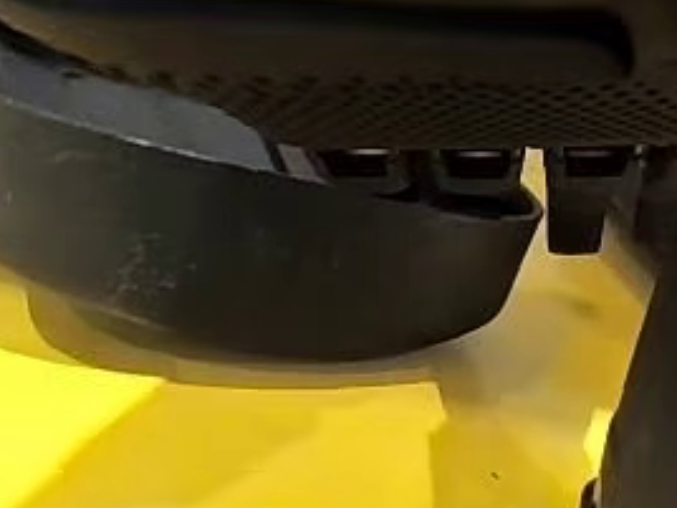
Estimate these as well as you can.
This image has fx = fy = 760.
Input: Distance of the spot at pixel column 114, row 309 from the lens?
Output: Its depth is about 14.5 centimetres.
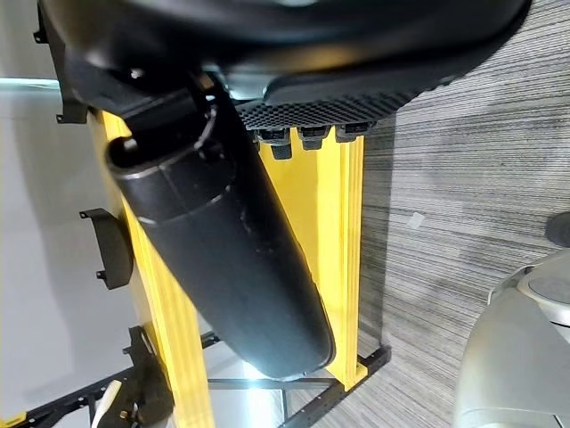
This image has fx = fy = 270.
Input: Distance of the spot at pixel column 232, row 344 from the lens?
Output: Its depth is about 7.9 centimetres.
